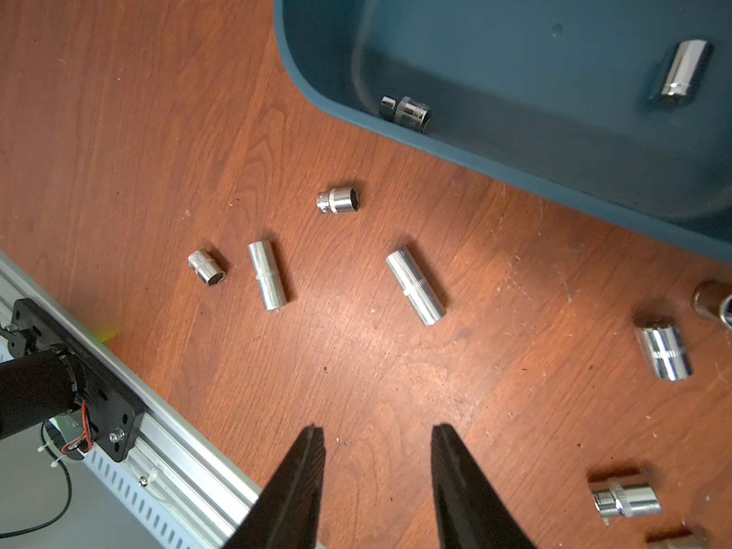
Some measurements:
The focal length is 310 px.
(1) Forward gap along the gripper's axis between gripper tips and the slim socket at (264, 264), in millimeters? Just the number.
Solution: 138
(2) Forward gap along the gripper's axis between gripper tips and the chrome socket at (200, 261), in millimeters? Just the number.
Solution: 159
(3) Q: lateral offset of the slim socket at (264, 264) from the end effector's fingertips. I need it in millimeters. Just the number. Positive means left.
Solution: +87
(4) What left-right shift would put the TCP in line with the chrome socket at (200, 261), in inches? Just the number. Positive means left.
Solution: +5.8
